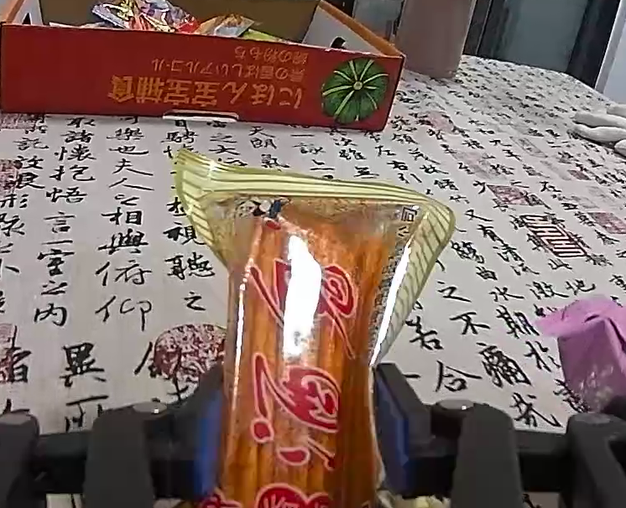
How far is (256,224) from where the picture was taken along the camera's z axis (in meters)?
0.17

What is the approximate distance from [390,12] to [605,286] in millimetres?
3830

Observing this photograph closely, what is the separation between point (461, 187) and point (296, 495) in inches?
14.89

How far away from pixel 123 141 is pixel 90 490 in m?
0.38

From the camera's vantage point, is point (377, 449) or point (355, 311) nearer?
point (377, 449)

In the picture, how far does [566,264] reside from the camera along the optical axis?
399 mm

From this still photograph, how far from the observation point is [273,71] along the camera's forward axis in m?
0.47

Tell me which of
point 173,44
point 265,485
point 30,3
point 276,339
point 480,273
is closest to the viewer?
point 265,485

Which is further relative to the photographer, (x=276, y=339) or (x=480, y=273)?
(x=480, y=273)

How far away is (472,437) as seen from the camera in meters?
0.09

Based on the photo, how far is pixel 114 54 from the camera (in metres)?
0.43

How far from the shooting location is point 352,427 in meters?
0.14

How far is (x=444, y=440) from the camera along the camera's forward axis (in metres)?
0.10

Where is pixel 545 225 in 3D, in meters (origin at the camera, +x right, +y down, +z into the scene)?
(0.173, -0.020, 0.446)

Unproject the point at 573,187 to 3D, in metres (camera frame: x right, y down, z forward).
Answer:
(0.234, -0.058, 0.528)

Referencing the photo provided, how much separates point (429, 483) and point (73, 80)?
417mm

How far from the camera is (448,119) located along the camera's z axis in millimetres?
603
